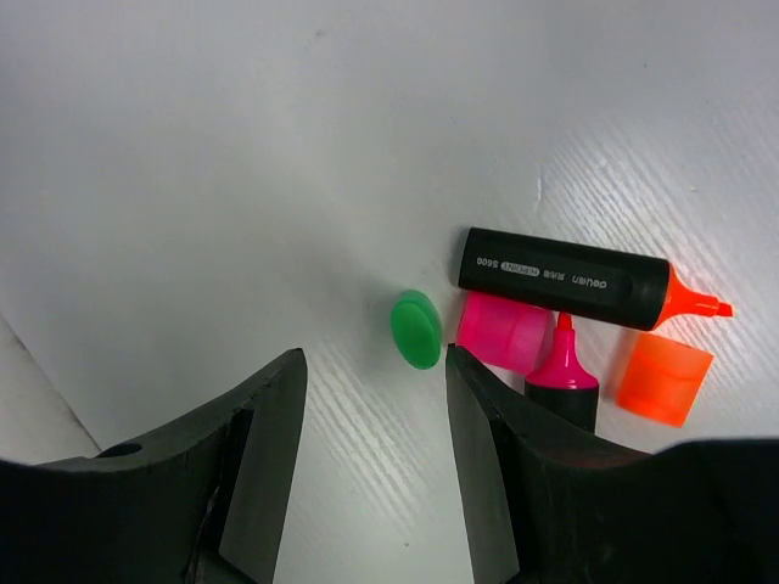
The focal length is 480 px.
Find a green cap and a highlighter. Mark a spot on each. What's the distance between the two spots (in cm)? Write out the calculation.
Green cap: pixel (415, 321), depth: about 18.5 cm
Highlighter: pixel (634, 291), depth: about 17.1 cm
Gap across the image: about 7.9 cm
Depth gap = 18.5 - 17.1 = 1.4 cm
Distance = sqrt(gap across the image^2 + depth gap^2) = sqrt(7.9^2 + 1.4^2) = 8.0 cm
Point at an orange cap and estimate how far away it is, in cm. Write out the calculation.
Position in the image: (666, 371)
Edge pixels: (650, 417), (677, 342)
Apparent size = sqrt((677 - 650)^2 + (417 - 342)^2) = 80 px
True size: about 3.0 cm
Depth = focal length * true size / apparent size = 480 * 3.0 / 80 = 18.0 cm
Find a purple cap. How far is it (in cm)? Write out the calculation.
Position in the image: (504, 331)
Edge pixels: (460, 321), (542, 344)
Apparent size = sqrt((542 - 460)^2 + (344 - 321)^2) = 85 px
True size: about 3.2 cm
Depth = focal length * true size / apparent size = 480 * 3.2 / 85 = 18.1 cm
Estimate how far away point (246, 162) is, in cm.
19.6
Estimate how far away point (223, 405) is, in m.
0.096
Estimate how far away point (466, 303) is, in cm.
18.7
